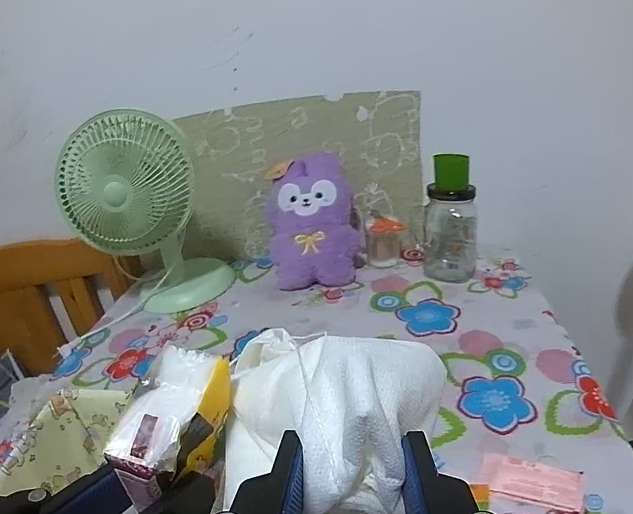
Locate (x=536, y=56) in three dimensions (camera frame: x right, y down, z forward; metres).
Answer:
(0.355, -0.361, 0.577)

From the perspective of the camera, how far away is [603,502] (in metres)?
0.227

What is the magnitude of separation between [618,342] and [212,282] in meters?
0.868

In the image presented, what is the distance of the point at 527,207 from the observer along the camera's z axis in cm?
68.0

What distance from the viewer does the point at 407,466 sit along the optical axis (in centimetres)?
9.7

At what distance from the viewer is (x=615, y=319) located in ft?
2.397

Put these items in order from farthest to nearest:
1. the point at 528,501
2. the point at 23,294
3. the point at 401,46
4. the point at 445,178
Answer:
the point at 23,294, the point at 401,46, the point at 445,178, the point at 528,501

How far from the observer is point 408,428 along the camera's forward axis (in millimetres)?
118

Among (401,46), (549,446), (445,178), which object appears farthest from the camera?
(401,46)

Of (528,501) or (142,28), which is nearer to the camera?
(528,501)

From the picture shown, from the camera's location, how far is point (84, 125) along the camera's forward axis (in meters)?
0.483

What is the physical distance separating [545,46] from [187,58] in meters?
0.603

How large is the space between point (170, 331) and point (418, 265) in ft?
1.307

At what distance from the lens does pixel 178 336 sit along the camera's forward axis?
1.813 ft

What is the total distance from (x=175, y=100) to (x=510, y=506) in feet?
2.481

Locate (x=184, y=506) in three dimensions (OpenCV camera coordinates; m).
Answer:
(-0.041, 0.072, 0.103)

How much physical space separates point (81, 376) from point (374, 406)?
52.6 cm

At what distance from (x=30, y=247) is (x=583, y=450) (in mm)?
1033

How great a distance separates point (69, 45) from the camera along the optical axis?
2.103 ft

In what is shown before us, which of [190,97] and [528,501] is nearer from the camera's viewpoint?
[528,501]

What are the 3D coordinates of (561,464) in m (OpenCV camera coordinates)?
(0.207, 0.168, 0.274)

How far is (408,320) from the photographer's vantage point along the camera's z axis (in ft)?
1.688
